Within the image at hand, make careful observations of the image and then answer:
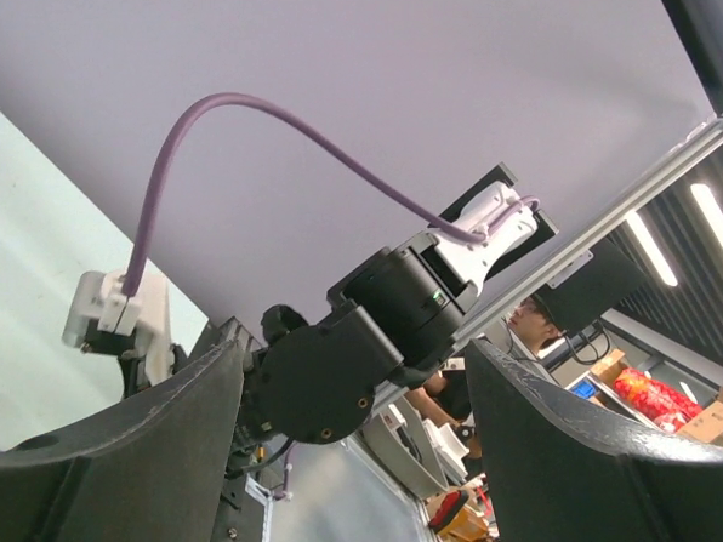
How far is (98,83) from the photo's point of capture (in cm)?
71.1

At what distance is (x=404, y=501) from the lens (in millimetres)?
933

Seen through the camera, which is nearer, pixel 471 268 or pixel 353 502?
pixel 471 268

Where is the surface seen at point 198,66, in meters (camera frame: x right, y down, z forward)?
(-0.250, -0.314, 0.724)

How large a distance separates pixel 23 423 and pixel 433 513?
882 millimetres

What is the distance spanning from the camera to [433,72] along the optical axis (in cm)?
77.7

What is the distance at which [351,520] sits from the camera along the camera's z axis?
68.5 cm

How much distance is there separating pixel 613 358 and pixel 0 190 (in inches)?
194.78

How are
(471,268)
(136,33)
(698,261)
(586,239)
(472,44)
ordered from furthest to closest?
(698,261), (586,239), (472,44), (136,33), (471,268)

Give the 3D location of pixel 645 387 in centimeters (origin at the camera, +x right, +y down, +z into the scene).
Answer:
(245.8, 100.8, 405.3)

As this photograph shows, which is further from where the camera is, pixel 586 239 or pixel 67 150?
pixel 586 239

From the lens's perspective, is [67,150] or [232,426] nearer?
[232,426]

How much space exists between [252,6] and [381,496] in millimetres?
842

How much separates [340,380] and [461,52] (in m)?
0.71

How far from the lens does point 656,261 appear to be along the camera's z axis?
3965mm

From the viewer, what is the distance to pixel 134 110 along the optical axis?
728mm

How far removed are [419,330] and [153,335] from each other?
156mm

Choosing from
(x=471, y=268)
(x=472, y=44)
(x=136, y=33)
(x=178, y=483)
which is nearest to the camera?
(x=178, y=483)

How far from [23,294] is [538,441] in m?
0.50

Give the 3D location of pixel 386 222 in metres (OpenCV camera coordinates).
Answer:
(0.044, -0.085, 0.838)

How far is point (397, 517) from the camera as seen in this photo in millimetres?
842

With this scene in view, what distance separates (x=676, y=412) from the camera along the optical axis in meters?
3.85

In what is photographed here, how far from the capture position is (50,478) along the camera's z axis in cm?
5.4
